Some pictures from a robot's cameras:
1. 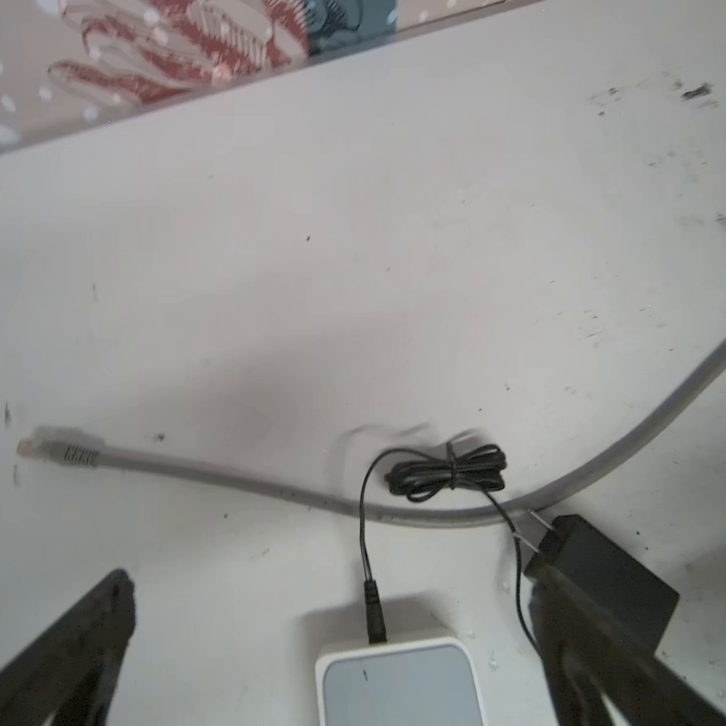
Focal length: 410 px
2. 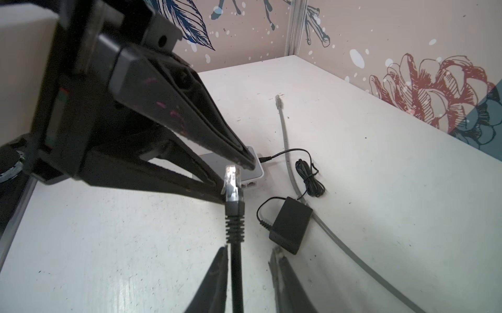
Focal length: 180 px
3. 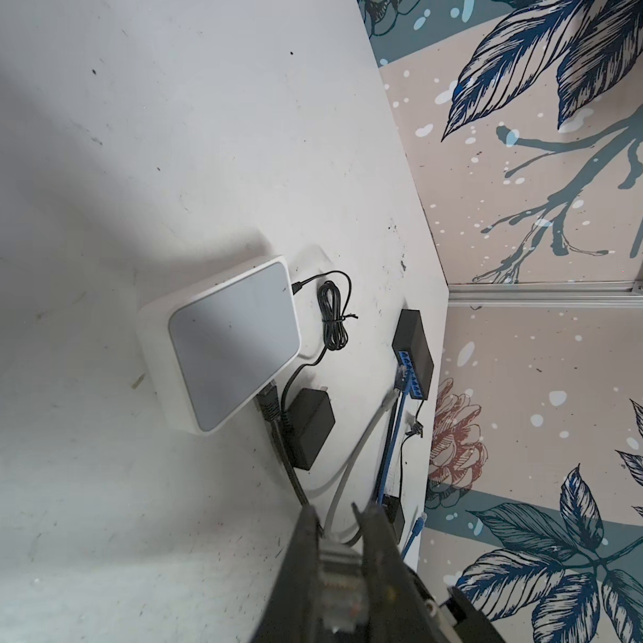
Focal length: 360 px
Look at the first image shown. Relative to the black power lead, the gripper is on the left.
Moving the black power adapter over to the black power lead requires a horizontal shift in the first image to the left.
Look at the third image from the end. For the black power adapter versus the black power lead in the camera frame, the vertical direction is down.
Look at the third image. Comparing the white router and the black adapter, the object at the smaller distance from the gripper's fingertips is the white router.
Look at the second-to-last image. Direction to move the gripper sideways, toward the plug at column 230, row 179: left.
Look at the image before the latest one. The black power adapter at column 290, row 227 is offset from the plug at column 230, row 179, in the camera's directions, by 0.058 m right, 0.064 m down and 0.089 m forward.
